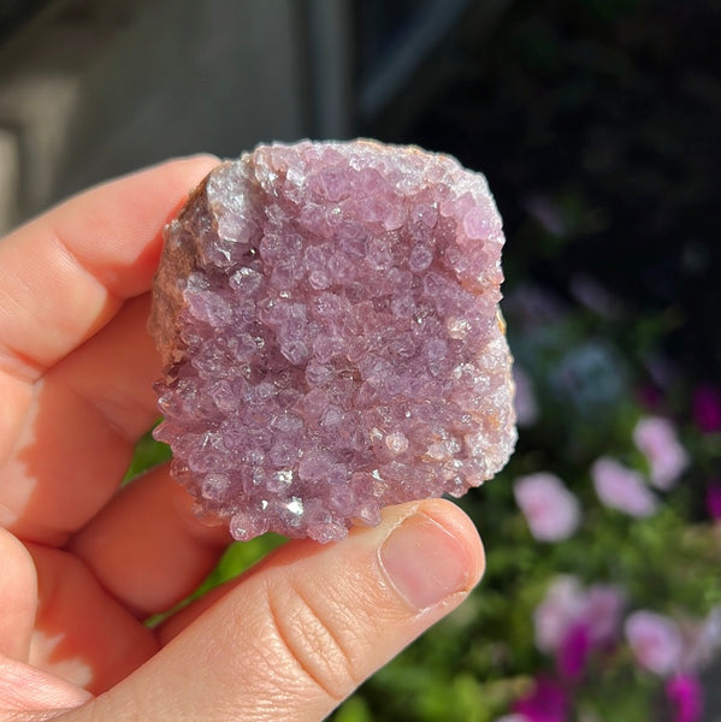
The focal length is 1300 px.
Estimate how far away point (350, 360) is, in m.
0.195
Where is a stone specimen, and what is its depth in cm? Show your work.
Location: (331, 336)
Endpoints: (288, 534), (374, 145)
Size in pixels = sqrt((374 - 288)^2 + (534 - 145)^2) = 398 px
Physical size ≈ 6.0 cm
Distance = focal length * physical size / size in pixels = 1300 * 6.0 / 398 = 19.6 cm
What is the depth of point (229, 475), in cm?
19.5
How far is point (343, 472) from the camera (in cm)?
19.6
